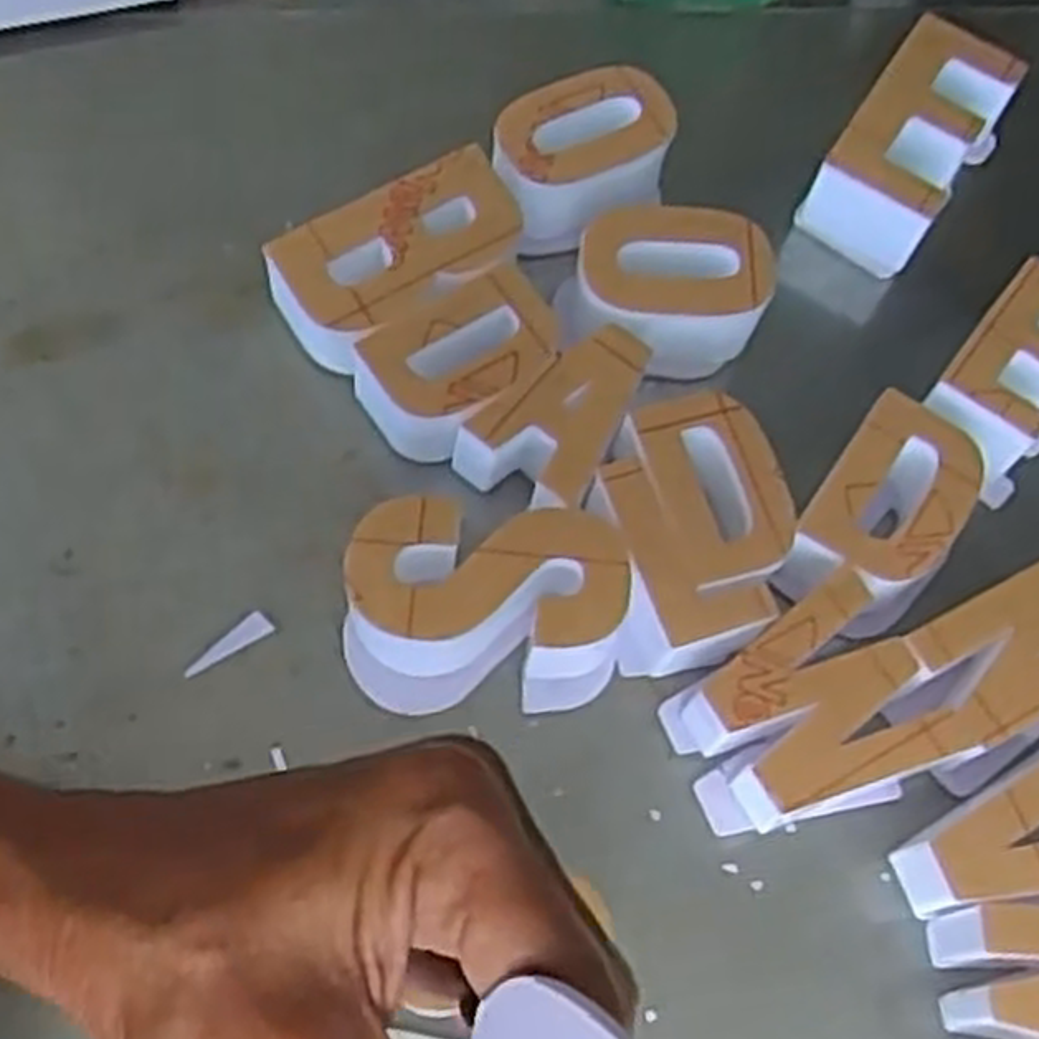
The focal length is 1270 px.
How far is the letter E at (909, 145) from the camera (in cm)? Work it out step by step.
Edge pixels: (985, 39), (840, 256)
Physical size: about 12.7 cm
Size in the image = sqrt((985 - 840)^2 + (256 - 39)^2) = 261 px
Depth = focal length * physical size / size in the image = 1270 * 12.7 / 261 = 61.8 cm
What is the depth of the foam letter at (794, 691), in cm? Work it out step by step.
Edge pixels: (702, 809), (912, 647)
Physical size: about 10.7 cm
Size in the image = sqrt((912 - 702)^2 + (809 - 647)^2) = 265 px
Depth = focal length * physical size / size in the image = 1270 * 10.7 / 265 = 51.3 cm
